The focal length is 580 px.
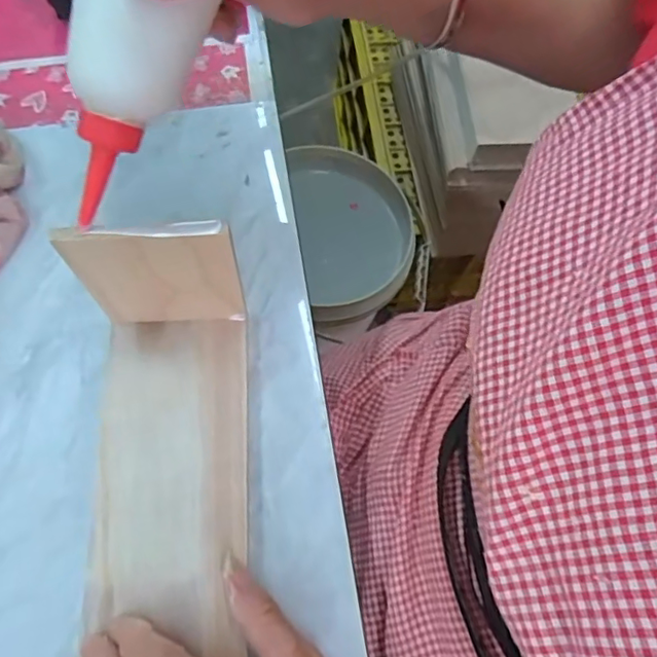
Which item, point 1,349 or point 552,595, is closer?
point 552,595

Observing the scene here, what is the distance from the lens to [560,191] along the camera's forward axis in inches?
8.22

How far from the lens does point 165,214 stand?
1.322 ft

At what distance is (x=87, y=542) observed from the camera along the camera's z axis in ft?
1.10

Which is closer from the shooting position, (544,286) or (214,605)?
(544,286)

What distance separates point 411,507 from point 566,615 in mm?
172

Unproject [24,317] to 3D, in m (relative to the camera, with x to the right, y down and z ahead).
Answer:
(-0.204, -0.009, 0.378)

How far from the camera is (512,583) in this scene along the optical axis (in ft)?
0.63

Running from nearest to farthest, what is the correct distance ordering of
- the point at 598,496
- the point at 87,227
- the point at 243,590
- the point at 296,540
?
the point at 598,496
the point at 87,227
the point at 243,590
the point at 296,540

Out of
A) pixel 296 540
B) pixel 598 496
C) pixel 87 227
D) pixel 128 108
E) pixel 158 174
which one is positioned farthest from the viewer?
pixel 158 174

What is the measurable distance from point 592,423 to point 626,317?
0.03m

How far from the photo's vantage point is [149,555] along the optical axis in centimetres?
33.2

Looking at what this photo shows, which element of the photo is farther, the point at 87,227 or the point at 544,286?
the point at 87,227

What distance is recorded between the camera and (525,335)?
0.20 metres

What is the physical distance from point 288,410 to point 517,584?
199mm

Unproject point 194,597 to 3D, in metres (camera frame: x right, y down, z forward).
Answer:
(-0.073, 0.143, 0.328)

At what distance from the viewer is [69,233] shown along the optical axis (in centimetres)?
27.1

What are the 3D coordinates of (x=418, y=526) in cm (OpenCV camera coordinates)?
(5.0, 10.9, 34.3)

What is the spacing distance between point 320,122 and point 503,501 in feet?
4.23

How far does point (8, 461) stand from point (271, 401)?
0.16 metres

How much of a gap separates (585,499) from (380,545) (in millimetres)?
202

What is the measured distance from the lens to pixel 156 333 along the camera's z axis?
373mm

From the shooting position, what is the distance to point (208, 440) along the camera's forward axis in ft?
1.17
